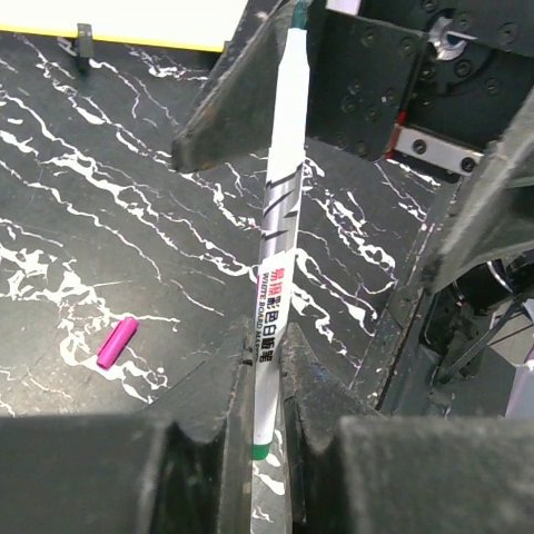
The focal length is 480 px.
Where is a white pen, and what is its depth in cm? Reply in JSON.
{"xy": [288, 152], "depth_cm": 12.5}
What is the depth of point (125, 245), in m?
0.404
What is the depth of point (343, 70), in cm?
18.4
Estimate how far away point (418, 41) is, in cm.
16.6
